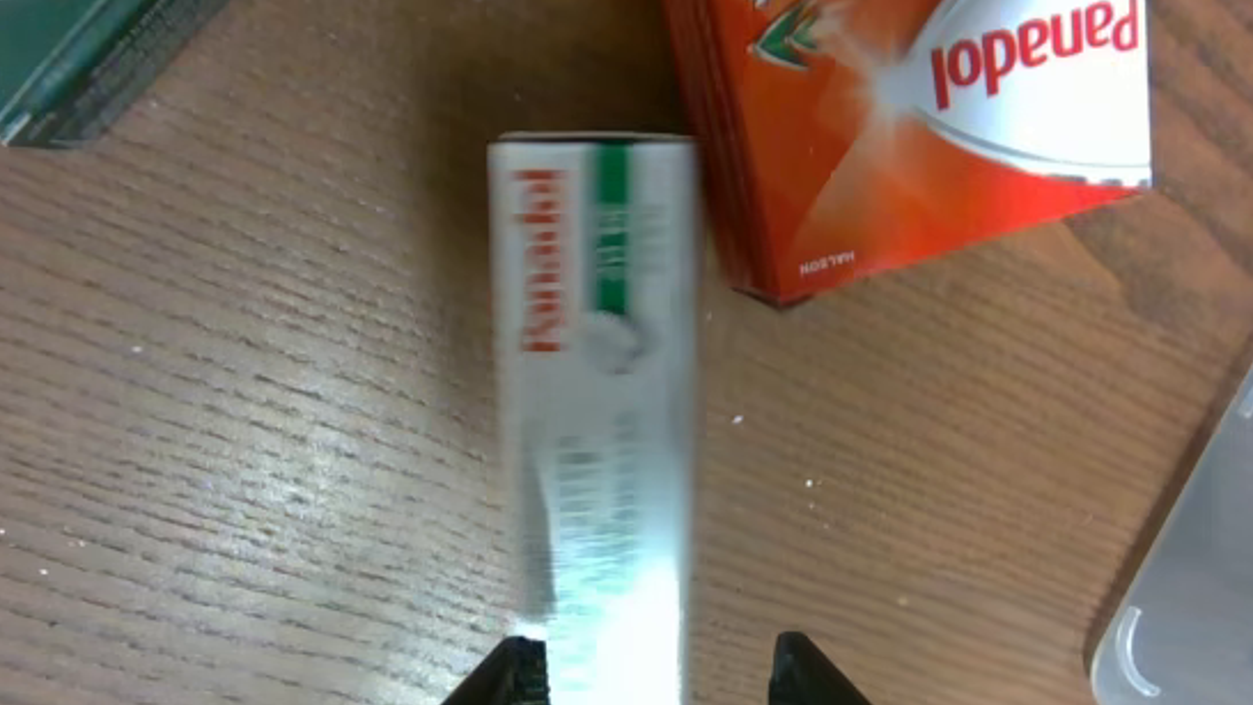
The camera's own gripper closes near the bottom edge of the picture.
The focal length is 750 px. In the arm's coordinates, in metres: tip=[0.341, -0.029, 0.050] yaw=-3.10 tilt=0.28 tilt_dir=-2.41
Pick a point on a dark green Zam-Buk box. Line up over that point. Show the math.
Dark green Zam-Buk box: pixel (40, 60)
Going straight down, the gripper lands at: (616, 625)
Offset right in the image ≈ -0.072 m
Offset up in the image ≈ 0.076 m
Image right, in the arm's axes = (cos(yaw), sin(yaw)) = (cos(-3.10), sin(-3.10)) = (-0.999, -0.042)
Image up, in the arm's axes = (-sin(yaw), cos(yaw)) = (0.042, -0.999)
Move = offset right · image right + offset up · image up = -0.072 · (-0.999, -0.042) + 0.076 · (0.042, -0.999) = (0.075, -0.073) m
Goal = tip + move = (0.341, -0.029) + (0.075, -0.073) = (0.416, -0.102) m
Length of the move = √(0.075² + (-0.073)²) = 0.105 m
Lined up already (within 0.02 m)? 0.105 ≥ 0.02, so no
